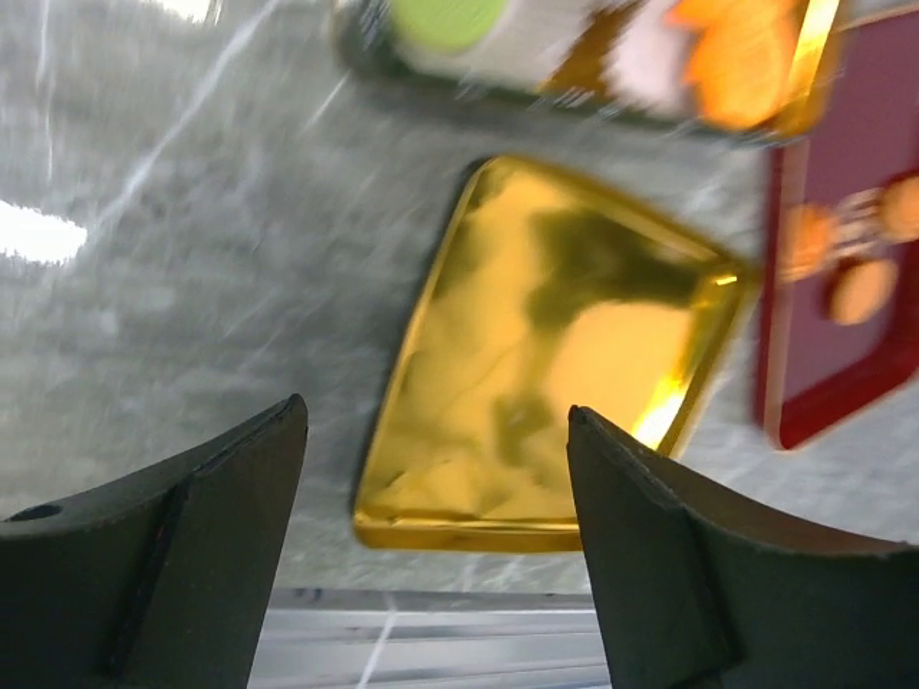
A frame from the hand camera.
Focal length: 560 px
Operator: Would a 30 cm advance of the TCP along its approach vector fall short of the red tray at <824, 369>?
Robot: no
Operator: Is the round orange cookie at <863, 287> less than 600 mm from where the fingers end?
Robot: yes
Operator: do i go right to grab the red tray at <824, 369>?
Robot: yes
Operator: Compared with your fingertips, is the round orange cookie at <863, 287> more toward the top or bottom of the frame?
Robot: top
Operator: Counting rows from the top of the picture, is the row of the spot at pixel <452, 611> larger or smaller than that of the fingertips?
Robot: larger
